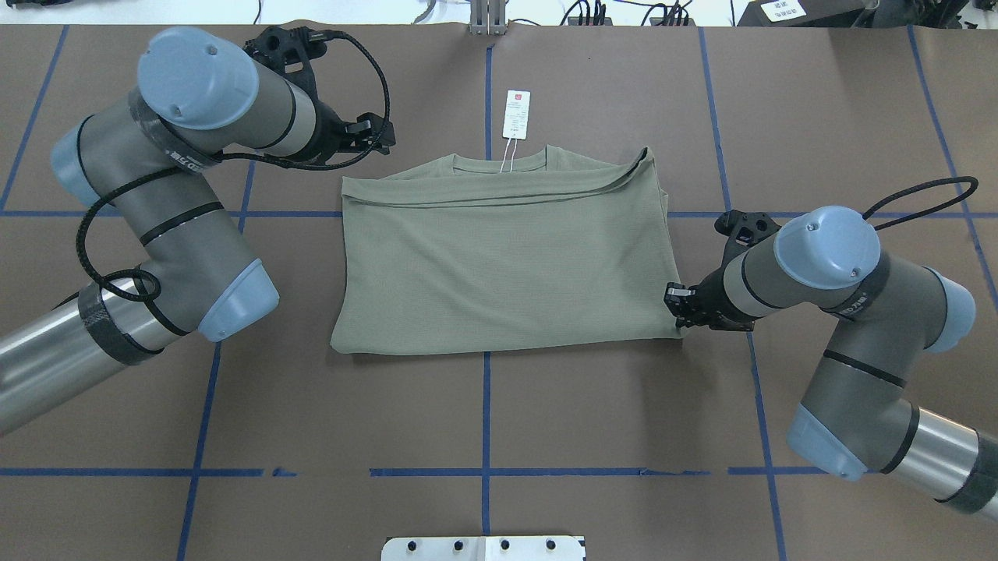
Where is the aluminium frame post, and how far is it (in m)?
(487, 17), 0.994 m
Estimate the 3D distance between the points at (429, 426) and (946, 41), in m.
1.189
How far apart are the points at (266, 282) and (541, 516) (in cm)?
47.7
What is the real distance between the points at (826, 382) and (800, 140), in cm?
57.6
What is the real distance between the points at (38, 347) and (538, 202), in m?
0.657
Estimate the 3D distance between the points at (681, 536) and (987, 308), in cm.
61.2
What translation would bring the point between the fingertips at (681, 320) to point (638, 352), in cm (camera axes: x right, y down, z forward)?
-6.1, 4.9, 1.2
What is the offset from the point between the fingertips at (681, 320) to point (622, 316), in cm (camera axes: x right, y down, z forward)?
-8.4, -0.5, 1.3
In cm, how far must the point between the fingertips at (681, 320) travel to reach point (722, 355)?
8.5
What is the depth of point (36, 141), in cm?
93.7
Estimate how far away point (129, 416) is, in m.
0.775
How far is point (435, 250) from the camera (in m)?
0.862
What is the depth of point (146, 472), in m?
0.749
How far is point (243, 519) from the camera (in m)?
0.733
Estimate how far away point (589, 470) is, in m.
0.760
